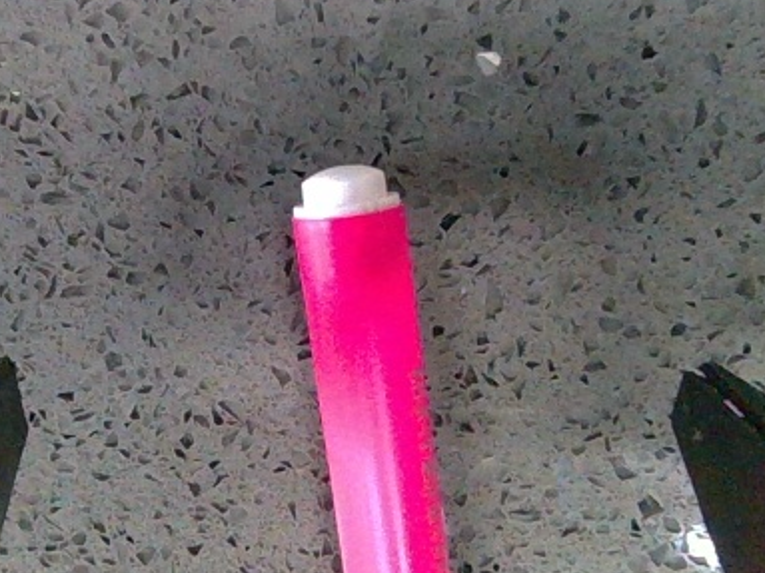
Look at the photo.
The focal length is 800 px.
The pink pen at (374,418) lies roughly 1.1 cm from the fingertips.
